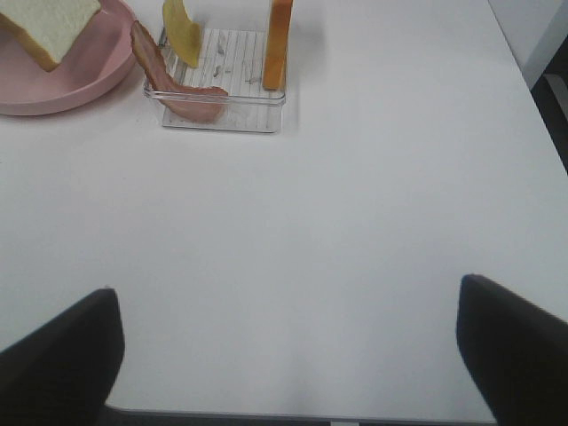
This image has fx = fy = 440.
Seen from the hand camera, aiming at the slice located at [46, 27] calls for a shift up.
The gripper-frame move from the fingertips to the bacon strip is 11.9 centimeters left, 4.9 centimeters up and 33.1 centimeters forward.
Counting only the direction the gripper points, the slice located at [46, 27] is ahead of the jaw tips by 36.6 centimeters.
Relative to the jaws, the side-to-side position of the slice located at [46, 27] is 22.1 centimeters left.
